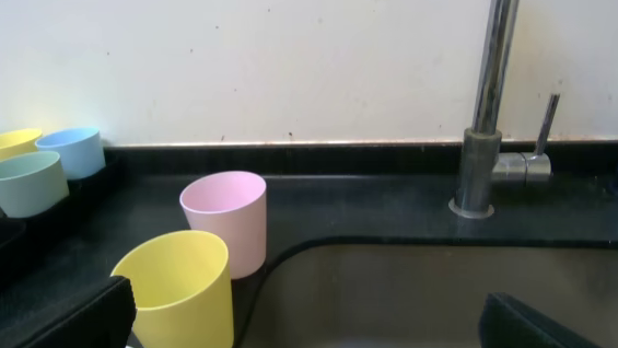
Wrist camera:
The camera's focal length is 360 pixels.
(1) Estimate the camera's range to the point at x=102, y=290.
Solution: 8.5 cm
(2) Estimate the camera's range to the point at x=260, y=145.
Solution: 48.4 cm
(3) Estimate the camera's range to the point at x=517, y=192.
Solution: 40.6 cm
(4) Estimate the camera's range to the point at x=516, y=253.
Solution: 33.4 cm
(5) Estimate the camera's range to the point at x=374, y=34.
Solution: 42.3 cm
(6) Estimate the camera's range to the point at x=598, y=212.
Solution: 36.5 cm
